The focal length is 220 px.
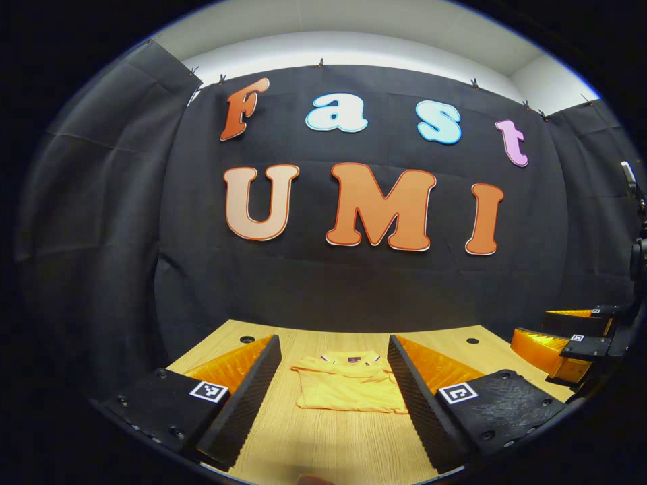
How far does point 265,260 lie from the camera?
22.31 inches

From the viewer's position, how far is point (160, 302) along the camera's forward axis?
0.60 metres

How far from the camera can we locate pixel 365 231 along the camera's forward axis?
533mm

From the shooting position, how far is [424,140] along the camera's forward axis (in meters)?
0.49

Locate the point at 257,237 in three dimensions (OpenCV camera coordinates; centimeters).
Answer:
(-17.7, -1.6, 56.1)

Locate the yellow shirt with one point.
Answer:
(348, 385)

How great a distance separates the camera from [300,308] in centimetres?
58.2

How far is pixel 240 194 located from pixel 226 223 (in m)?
0.10

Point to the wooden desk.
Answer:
(335, 444)

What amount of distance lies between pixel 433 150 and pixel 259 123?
19.81 inches

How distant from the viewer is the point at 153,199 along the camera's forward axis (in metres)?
0.53

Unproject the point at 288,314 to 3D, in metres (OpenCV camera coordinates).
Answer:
(-0.102, 0.234, 0.586)

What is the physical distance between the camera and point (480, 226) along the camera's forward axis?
0.50m

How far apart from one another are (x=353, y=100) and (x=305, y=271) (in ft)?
1.90

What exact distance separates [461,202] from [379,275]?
1.087 feet

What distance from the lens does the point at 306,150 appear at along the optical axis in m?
0.53
